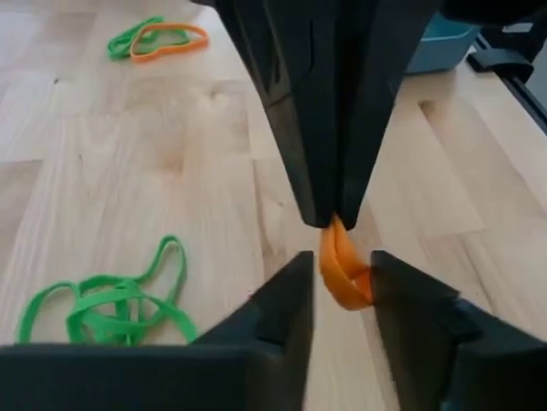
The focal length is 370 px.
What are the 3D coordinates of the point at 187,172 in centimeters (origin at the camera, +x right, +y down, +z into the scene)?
(-5.7, -2.2, 25.3)

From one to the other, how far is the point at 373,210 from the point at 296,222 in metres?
0.049

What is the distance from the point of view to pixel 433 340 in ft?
0.204

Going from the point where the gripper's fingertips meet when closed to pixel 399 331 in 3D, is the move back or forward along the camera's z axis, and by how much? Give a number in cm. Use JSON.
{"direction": "back", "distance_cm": 2.9}

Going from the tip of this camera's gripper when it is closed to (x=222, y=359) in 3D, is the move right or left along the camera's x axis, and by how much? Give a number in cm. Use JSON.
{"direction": "left", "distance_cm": 2.5}

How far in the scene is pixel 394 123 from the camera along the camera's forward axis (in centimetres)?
28.1

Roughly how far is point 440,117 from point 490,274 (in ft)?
0.463

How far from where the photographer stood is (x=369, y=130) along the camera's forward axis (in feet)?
0.301

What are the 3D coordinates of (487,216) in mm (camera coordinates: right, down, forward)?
(137, 7, 224)

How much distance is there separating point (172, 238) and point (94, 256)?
0.043 m

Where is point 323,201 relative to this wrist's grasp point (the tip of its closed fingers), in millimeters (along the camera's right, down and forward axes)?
(-8, -21, -13)

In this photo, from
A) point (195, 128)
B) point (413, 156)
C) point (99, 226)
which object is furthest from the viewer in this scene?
point (195, 128)

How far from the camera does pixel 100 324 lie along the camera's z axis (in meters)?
0.174

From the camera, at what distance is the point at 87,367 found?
3.7 cm

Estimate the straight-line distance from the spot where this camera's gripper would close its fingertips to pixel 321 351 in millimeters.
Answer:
86

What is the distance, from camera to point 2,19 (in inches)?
15.06

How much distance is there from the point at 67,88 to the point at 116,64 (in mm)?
46

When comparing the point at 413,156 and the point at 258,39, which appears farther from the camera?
the point at 413,156

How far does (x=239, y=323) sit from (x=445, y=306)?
0.039 m

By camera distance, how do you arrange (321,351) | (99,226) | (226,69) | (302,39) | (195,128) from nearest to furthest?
1. (302,39)
2. (321,351)
3. (99,226)
4. (195,128)
5. (226,69)

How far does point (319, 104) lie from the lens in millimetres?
88

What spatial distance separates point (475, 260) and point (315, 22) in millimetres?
179

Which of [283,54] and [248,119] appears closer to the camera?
[283,54]

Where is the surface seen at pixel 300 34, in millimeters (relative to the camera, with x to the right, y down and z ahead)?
(6, -38, 83)

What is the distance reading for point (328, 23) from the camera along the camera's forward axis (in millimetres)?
83

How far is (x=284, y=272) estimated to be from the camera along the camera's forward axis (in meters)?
0.088

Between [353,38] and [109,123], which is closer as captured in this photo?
[353,38]
